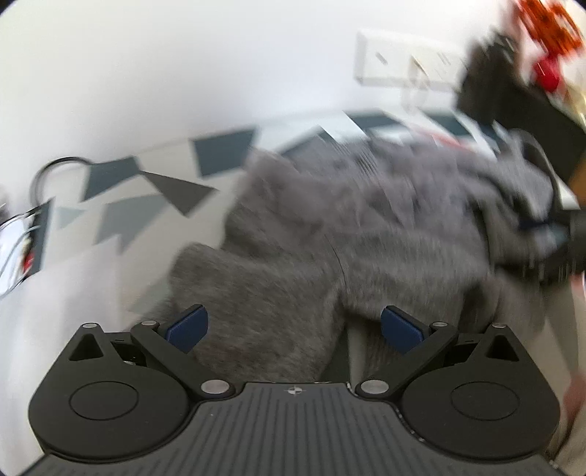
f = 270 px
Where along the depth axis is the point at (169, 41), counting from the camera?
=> 268 millimetres
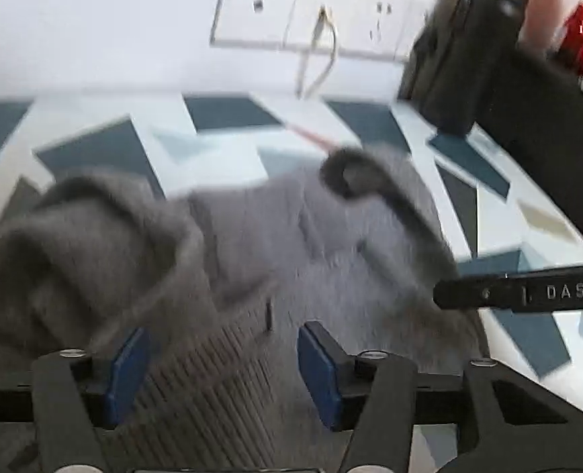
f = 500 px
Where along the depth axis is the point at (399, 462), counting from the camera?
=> 66 millimetres
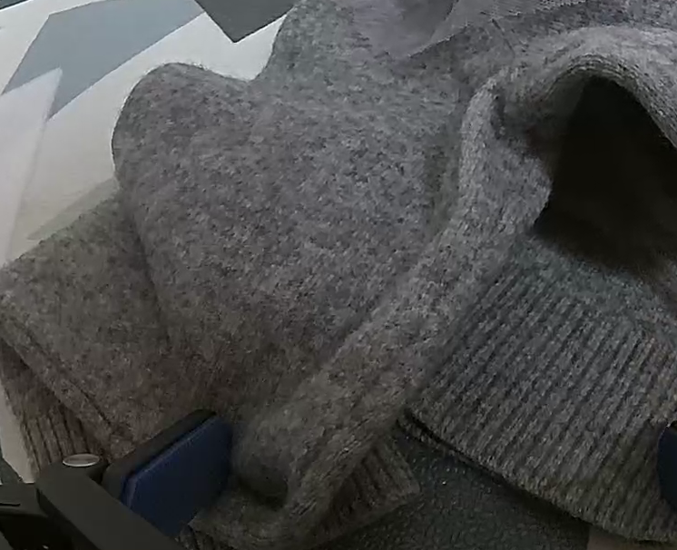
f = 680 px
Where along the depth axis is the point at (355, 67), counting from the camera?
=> 199 millimetres
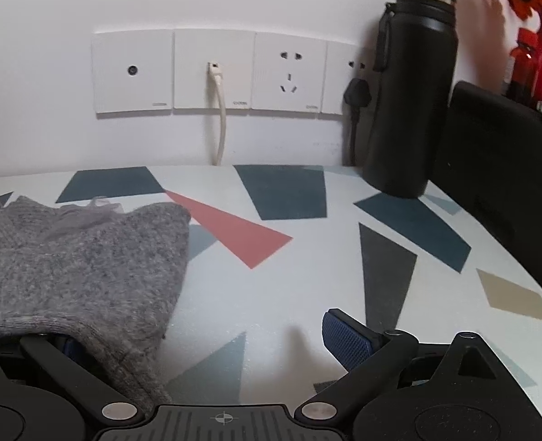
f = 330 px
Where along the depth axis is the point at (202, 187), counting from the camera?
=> 327 millimetres
